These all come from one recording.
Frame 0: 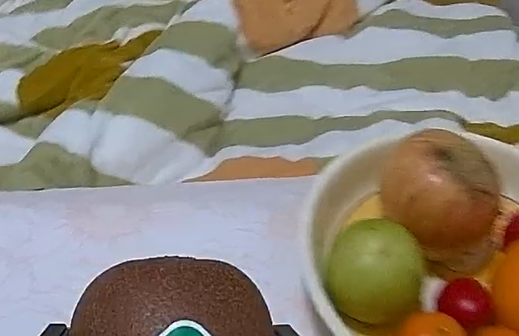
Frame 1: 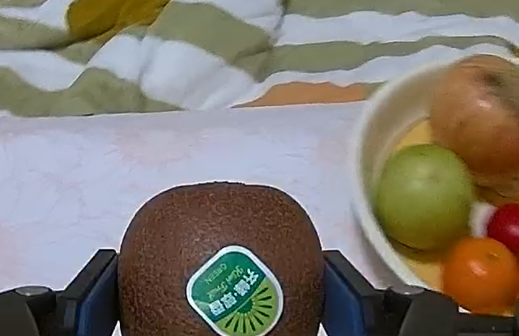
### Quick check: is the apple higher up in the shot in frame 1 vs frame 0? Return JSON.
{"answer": "yes"}

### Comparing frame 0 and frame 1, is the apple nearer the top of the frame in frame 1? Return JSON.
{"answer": "yes"}

